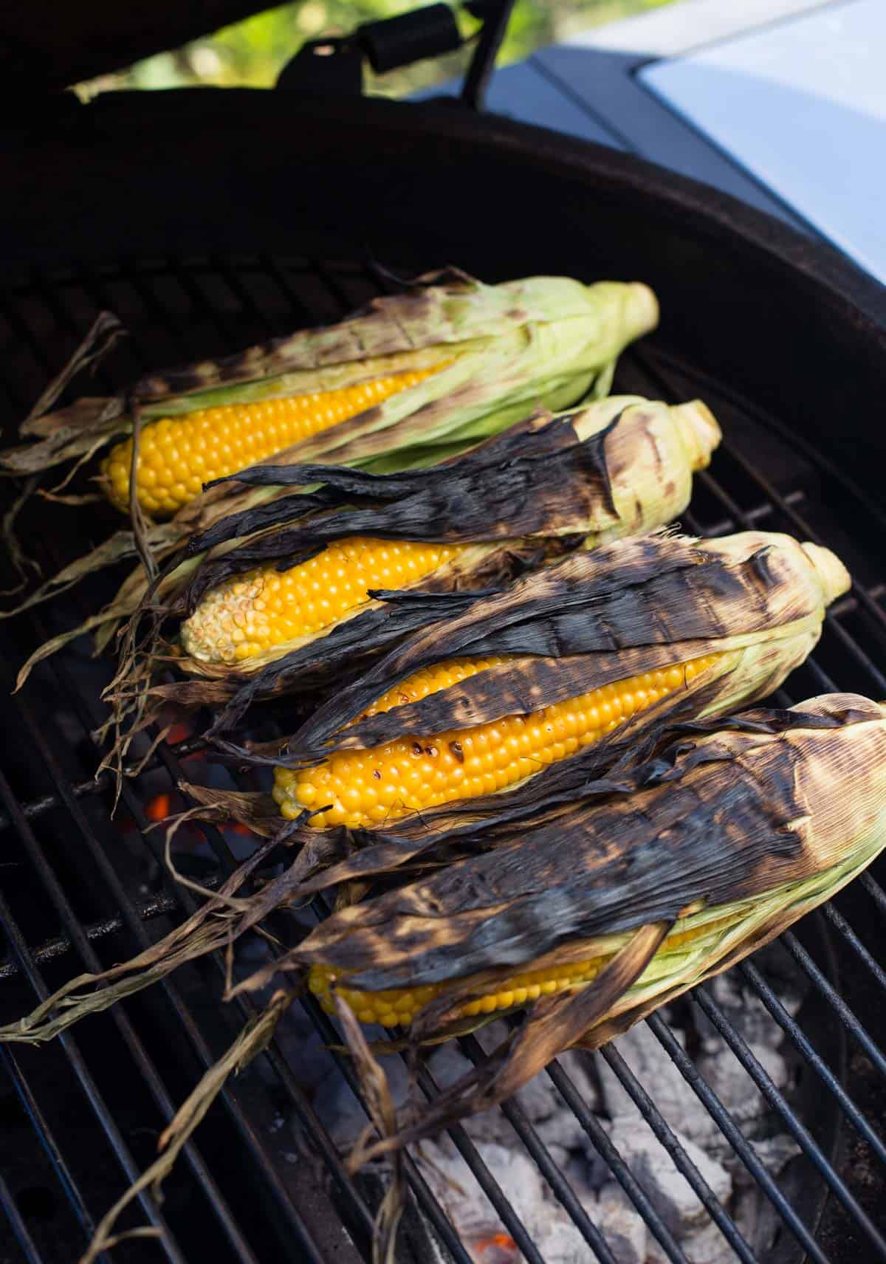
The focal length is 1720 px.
**Teleop here, how wide is the grilled corn on the cob near column 561, row 674 so I can set the jaws?**
0.057 meters

**How long is the grilled corn on the cob near column 561, row 674, measured along its longest visible side?**
0.200 meters

